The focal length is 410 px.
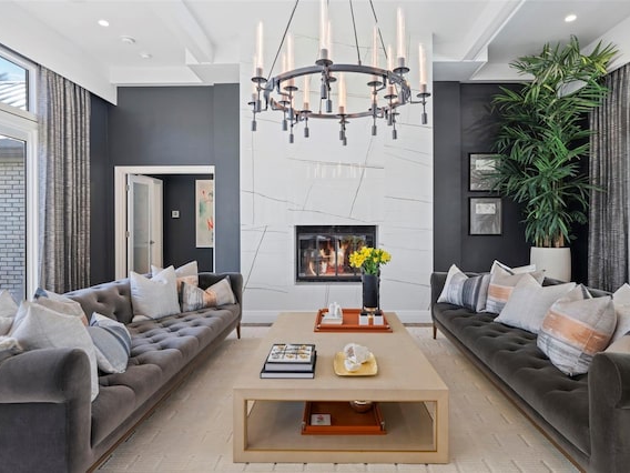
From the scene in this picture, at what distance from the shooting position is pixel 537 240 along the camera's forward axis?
4.71 meters

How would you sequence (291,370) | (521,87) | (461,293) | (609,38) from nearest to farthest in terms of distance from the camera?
1. (291,370)
2. (461,293)
3. (609,38)
4. (521,87)

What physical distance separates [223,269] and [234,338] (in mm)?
1331

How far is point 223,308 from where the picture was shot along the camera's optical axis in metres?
3.70

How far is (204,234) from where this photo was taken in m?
7.48

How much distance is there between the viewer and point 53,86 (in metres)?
4.51

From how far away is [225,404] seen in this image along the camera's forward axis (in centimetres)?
260

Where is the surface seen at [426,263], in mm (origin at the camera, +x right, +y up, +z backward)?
(1317, -321, -4789)

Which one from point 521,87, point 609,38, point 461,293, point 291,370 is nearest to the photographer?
point 291,370

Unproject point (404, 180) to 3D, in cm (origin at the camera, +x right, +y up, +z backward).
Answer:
(106, 66, -481)

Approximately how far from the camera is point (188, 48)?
14.7 feet

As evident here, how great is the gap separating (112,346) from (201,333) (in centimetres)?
81

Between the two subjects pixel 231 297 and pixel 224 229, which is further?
pixel 224 229

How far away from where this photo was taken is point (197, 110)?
5580 millimetres

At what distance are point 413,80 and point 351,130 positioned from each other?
0.92 metres

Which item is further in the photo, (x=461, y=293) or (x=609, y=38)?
(x=609, y=38)

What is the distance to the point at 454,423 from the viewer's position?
230cm

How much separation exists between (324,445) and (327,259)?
126 inches

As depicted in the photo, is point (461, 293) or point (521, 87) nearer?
point (461, 293)

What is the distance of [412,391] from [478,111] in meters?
4.50

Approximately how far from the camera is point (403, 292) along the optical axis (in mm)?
4796

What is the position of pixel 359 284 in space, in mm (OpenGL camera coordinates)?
(540, -579, -4893)

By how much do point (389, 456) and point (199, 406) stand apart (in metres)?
1.28
